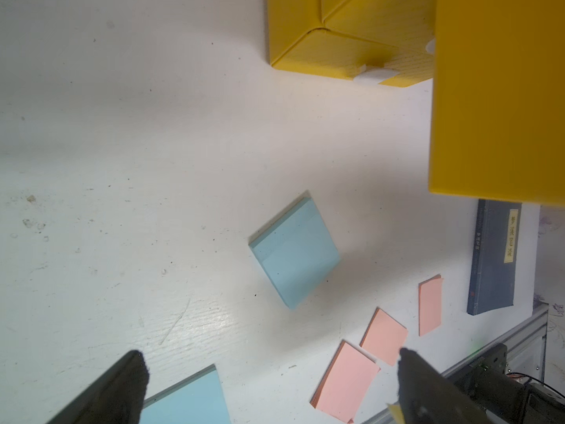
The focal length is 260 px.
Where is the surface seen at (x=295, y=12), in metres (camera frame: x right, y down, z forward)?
(0.009, -0.137, 0.195)

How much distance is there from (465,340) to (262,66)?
52.6cm

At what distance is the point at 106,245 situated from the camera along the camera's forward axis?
0.642ft

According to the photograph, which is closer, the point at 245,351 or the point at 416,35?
the point at 416,35

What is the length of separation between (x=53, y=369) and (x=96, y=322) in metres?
0.039

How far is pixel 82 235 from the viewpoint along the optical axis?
18.8 centimetres

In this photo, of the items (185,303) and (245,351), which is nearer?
(185,303)

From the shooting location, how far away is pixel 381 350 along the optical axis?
1.172 ft

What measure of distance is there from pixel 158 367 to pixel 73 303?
0.083 metres

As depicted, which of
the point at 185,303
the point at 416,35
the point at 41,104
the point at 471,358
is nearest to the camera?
the point at 41,104

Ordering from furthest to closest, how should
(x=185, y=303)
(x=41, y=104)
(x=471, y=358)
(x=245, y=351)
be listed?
(x=471, y=358) > (x=245, y=351) > (x=185, y=303) > (x=41, y=104)

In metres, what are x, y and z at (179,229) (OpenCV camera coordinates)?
(-0.086, 0.014, 0.220)

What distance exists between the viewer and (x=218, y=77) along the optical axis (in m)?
0.224

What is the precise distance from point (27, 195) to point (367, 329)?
359mm

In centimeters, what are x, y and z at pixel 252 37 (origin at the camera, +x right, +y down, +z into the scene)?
(-2.7, -14.4, 23.5)

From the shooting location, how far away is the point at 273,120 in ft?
0.826

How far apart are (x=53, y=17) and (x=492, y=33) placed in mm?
245

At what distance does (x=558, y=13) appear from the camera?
0.084m

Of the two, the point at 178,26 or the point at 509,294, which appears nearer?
the point at 178,26

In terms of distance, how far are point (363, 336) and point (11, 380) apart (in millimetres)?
336

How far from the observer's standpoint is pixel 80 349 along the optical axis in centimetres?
19.3

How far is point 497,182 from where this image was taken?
0.103m

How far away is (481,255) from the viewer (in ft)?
1.468
